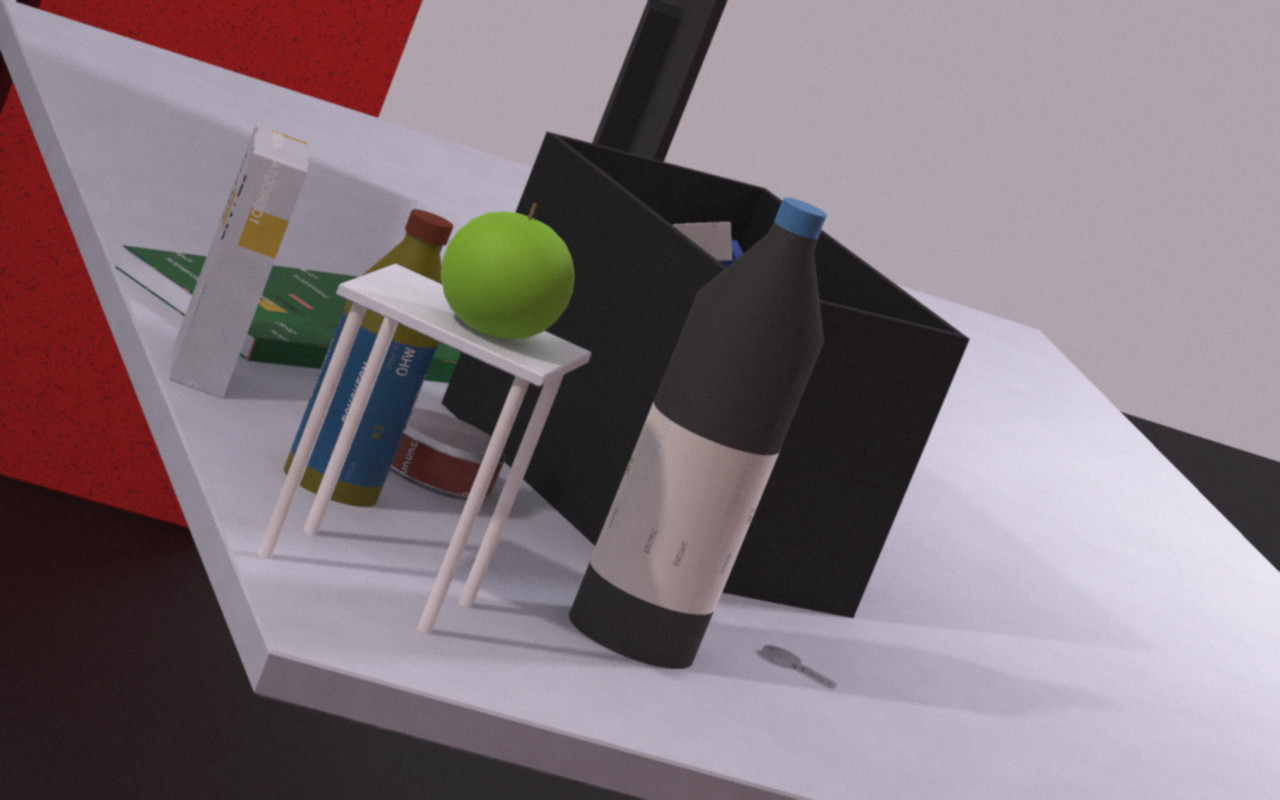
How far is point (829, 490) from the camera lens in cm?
315.8

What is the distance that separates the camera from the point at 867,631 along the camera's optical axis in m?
3.20

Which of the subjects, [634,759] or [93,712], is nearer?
[634,759]

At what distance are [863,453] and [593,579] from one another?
0.987ft

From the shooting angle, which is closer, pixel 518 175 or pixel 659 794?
pixel 659 794

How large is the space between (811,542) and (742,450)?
0.948 ft

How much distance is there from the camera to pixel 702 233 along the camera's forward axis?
3.23 metres

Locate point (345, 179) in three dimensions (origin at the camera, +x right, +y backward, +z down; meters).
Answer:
(-0.256, -3.923, -0.192)

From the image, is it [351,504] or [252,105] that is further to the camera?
[252,105]

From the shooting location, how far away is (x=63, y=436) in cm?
550.8

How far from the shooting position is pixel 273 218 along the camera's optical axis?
3.10 m

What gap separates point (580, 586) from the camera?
2.96 meters

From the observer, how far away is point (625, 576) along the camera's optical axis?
9.574 feet

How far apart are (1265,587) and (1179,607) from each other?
199 millimetres

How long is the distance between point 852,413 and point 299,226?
71.8 cm

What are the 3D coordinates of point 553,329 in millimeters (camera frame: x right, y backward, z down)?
(-62, -3236, -51)

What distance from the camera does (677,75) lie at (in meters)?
3.46
